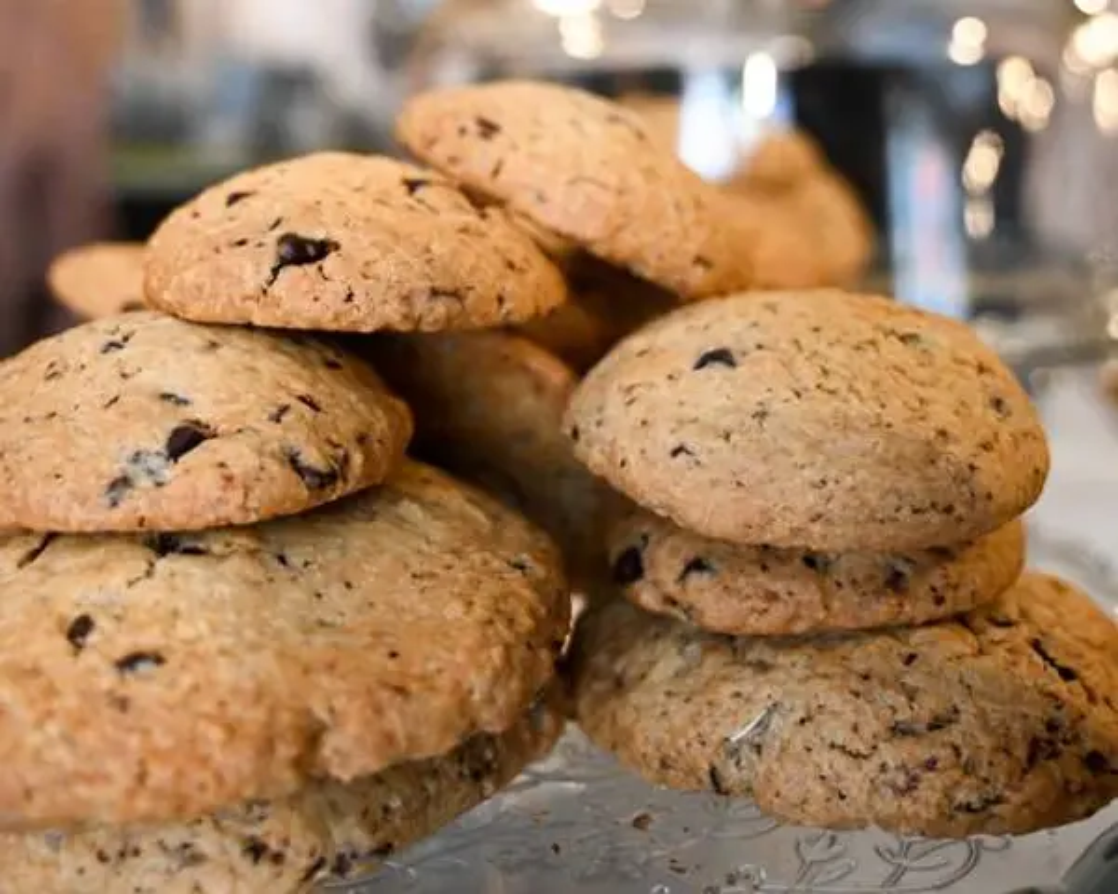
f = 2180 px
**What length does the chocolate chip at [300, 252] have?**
That's around 1.0 centimeters.

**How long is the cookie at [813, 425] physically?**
around 7.6 centimeters

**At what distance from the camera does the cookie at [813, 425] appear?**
34.2 centimeters, roughly.

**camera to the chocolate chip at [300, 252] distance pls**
34.4 centimeters or so.

